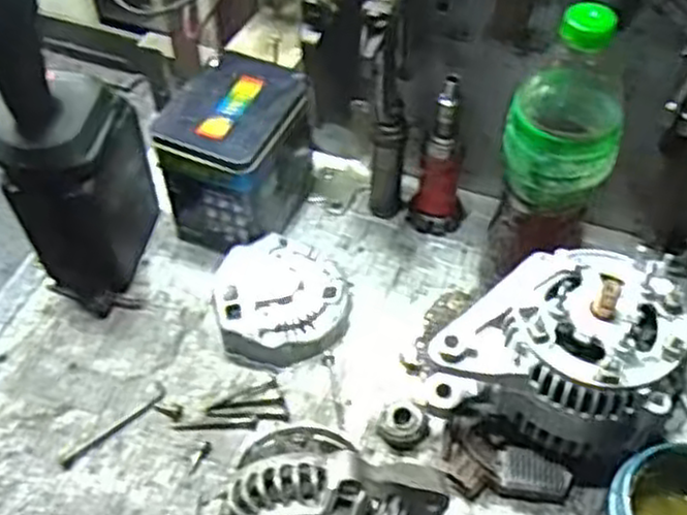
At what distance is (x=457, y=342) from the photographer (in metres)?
0.517

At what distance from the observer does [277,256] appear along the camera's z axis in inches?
26.63

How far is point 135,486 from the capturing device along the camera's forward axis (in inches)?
22.74

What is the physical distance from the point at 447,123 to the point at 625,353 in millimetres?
258

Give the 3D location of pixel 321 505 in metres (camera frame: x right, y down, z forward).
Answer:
(-0.012, 0.141, 0.447)

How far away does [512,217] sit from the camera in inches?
24.04

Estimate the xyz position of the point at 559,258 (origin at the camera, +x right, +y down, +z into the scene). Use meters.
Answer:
(0.150, 0.001, 0.542)

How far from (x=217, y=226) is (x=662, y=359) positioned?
37.8 cm

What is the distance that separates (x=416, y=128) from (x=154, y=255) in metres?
0.263

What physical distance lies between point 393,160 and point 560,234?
0.576 feet

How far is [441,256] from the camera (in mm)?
714

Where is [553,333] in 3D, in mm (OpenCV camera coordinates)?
(134, 49, 499)

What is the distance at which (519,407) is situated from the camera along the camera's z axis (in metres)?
0.534

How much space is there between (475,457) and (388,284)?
0.184m

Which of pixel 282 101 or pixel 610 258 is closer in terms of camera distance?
pixel 610 258

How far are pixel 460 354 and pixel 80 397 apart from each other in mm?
312

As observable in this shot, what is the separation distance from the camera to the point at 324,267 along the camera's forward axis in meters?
0.671

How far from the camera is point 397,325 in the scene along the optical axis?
25.84 inches

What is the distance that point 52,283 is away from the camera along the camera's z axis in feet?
2.319
